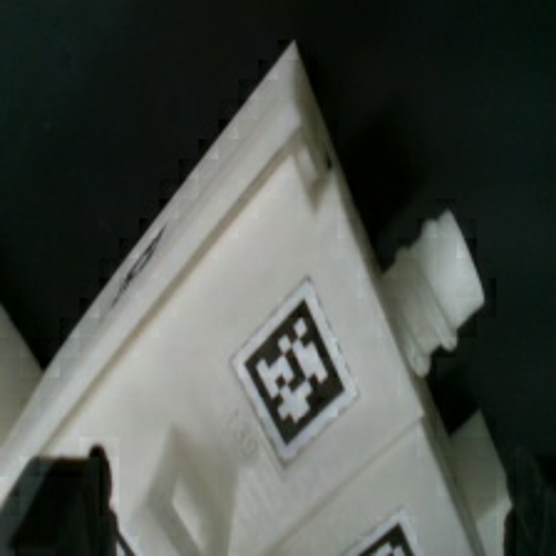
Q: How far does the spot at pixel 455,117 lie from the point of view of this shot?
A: 14.3 cm
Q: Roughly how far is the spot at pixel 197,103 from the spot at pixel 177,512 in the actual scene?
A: 8.2 cm
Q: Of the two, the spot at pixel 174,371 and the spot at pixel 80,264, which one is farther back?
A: the spot at pixel 80,264
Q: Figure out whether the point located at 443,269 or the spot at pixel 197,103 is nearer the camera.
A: the point located at 443,269
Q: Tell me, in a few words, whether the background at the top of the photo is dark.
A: Yes, it's dark.
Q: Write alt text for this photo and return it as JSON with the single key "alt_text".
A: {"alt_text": "A tilted close-up of a white plastic object with square black-and-white markers and a threaded spout, against a dark background."}
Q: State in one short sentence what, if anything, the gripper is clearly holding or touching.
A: The gripper isn't clearly seen holding or touching anything.
